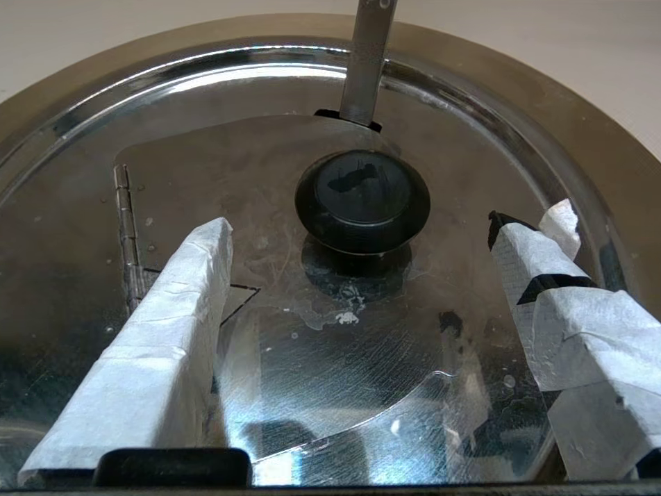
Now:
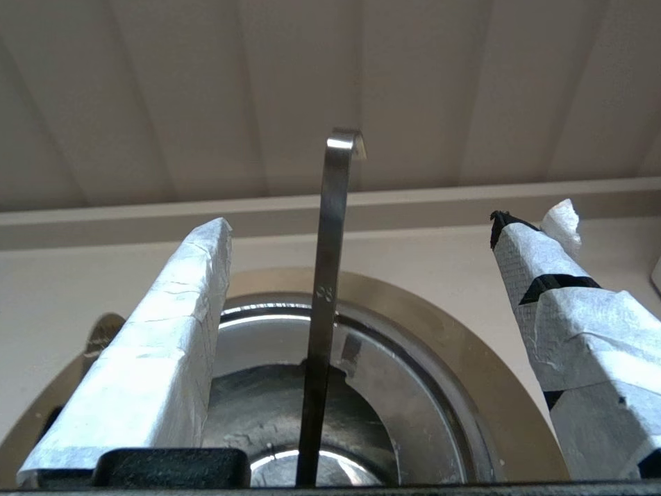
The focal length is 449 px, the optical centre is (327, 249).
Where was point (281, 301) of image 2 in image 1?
[308, 44]
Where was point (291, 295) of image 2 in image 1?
[323, 40]
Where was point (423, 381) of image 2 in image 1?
[514, 150]
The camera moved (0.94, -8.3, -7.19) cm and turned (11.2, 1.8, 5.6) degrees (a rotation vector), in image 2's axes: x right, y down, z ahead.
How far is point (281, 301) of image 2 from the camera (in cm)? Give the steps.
Same point in image 1: (308, 44)
Lens distortion: small
Corrected for the turn = (308, 44) rotated by (-11.2, -1.8, -5.6) degrees = (281, 145)
Parallax in y = 145 − 301 = -156 px
Pixels from centre = 145 − 249 = -104 px
Depth = (focal length × move down − pixels from centre × move ahead) ÷ parallax = (449 × (-8.3) − (-104) × (-7.19)) ÷ (-156) = (-3726.7 − 747.76) ÷ (-156) = -4474.46 ÷ (-156) = 28.7 cm
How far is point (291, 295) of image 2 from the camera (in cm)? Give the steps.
Same point in image 1: (323, 40)
Lens distortion: small
Corrected for the turn = (323, 40) rotated by (-11.2, -1.8, -5.6) degrees = (295, 141)
Parallax in y = 141 − 295 = -154 px
Pixels from centre = 141 − 249 = -108 px
Depth = (focal length × move down − pixels from centre × move ahead) ÷ parallax = (449 × (-8.3) − (-108) × (-7.19)) ÷ (-154) = (-3726.7 − 776.52) ÷ (-154) = -4503.22 ÷ (-154) = 29.2 cm
